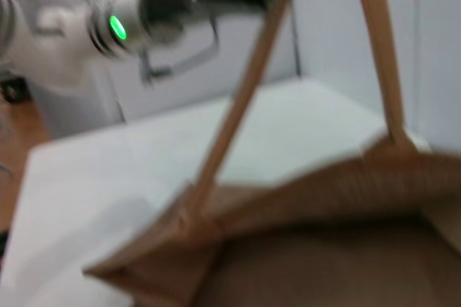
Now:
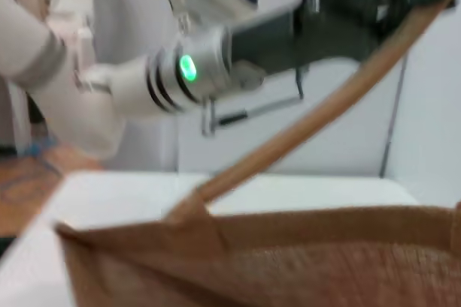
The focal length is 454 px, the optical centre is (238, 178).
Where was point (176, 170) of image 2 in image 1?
[124, 121]
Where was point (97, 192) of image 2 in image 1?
[60, 158]
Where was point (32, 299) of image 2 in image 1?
[45, 248]
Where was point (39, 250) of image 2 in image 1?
[32, 214]
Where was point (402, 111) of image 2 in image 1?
[303, 15]
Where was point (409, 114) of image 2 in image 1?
[309, 17]
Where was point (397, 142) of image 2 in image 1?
[306, 44]
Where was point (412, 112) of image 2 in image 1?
[311, 14]
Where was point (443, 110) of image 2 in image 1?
[334, 6]
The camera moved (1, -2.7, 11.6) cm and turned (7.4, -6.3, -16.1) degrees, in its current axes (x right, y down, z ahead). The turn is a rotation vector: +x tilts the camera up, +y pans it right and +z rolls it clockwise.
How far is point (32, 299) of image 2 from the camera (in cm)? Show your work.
Match in image 1: (45, 248)
Lens distortion: small
With the camera's turn undone = (45, 248) rotated by (-7.4, 6.3, 16.1) degrees = (78, 256)
Parallax in x = 78 - 32 = 46 px
Pixels from centre = 78 - 238 = -160 px
Depth = (focal length · move right - pixels from centre · move ahead) / parallax = (454 · 1 - (-160) · 11.6) / 46 = (454 - (-1856)) / 46 = 2310 / 46 = 50.2 cm
